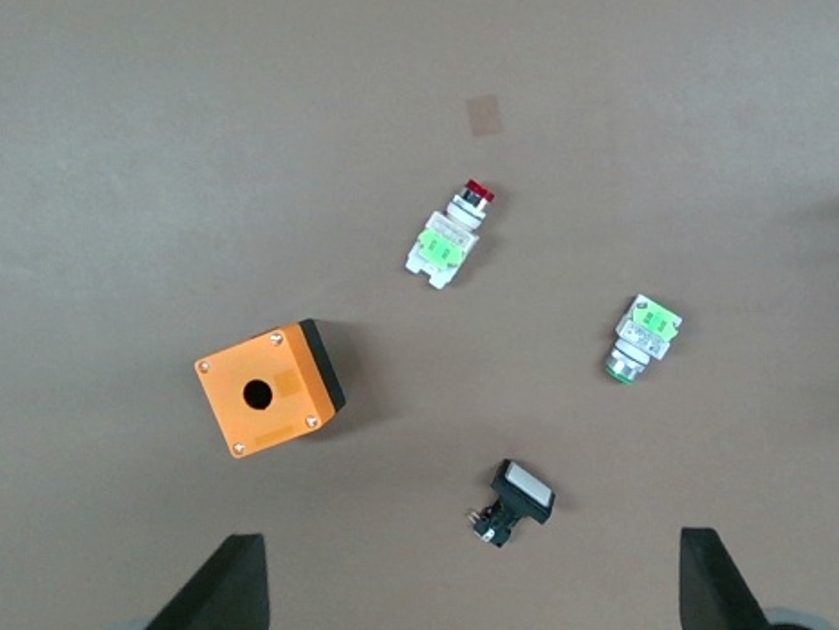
[request] Along the gripper's pointing direction, would the orange box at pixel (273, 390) lie beyond a 0.15 metres advance?
A) No B) Yes
[reply] B
[request] Is the orange box positioned to the left or right of the gripper in this frame?
A) right B) left
[reply] B
